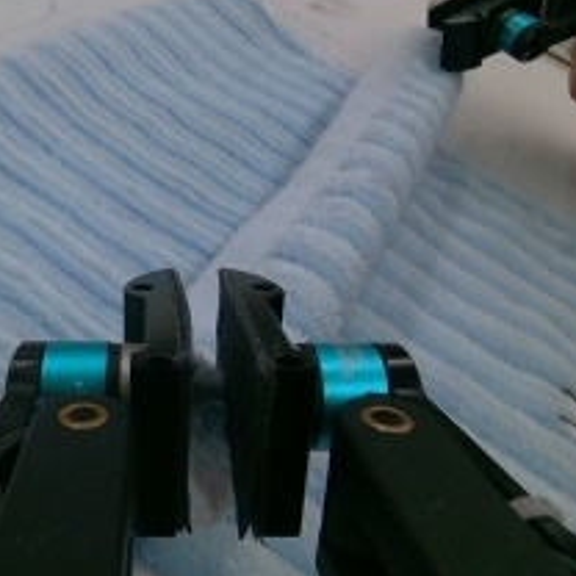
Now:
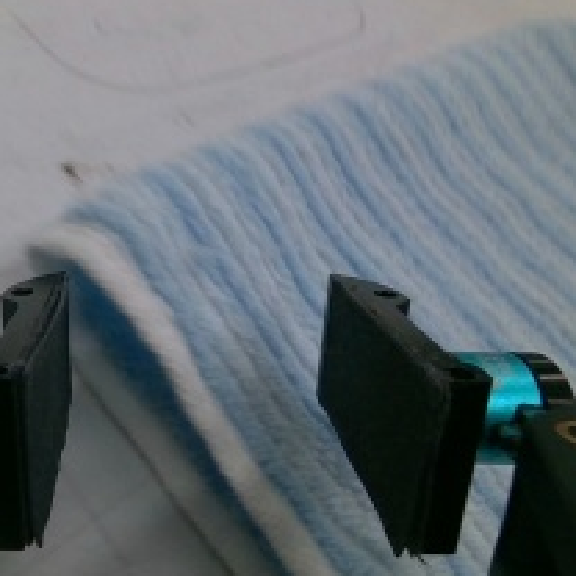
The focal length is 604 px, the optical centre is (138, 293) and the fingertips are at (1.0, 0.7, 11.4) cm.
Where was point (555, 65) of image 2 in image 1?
[212, 14]
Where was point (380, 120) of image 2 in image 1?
[33, 68]
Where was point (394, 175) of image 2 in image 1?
[48, 106]
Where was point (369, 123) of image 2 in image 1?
[22, 71]
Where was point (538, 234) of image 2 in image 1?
[184, 131]
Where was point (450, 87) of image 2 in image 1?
[104, 39]
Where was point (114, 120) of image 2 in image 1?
out of view
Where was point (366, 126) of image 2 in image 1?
[20, 73]
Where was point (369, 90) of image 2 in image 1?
[24, 48]
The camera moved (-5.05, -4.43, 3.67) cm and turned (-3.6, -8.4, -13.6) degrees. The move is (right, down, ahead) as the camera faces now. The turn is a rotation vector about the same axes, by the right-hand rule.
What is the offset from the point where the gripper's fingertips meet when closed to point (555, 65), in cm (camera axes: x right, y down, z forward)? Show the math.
In image 1: (212, 14)
Lens distortion: small
With the camera's turn undone = (212, 14) rotated by (3.6, 8.4, 13.6) degrees = (381, -7)
Shift in x = 381 − 555 = -174 px
Pixels from centre = 381 − 138 = 243 px
Depth = (focal length × move right − pixels from centre × move ahead) ÷ shift = (604 × (-5.05) − 243 × 3.67) ÷ (-174) = (-3050.2 − 891.81) ÷ (-174) = -3942.01 ÷ (-174) = 22.7 cm
Right of the camera ≈ 15.9 cm
Down from the camera ≈ -8.7 cm
From the fingertips = (right, down, depth) − fingertips = (15.9, -8.7, 22.7) − (1.0, 0.7, 11.4) = (14.9, -9.4, 11.3) cm
Between the fingers? no
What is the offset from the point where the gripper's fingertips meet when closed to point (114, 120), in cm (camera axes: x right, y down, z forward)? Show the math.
In image 1: out of view, so can't triangulate
Estimated depth ≈ 15.3 cm
Right of the camera = (x − centre x) × depth ÷ focal length = (114 − 138) × 15.3 ÷ 604 = -0.6 cm
Down from the camera = (y − centre y) × depth ÷ focal length = (120 − 293) × 15.3 ÷ 604 = -4.4 cm
From the fingertips = (right, down, depth) − fingertips = (-0.6, -4.4, 15.3) − (1.0, 0.7, 11.4) = (-1.6, -5.1, 3.9) cm
Between the fingers? no
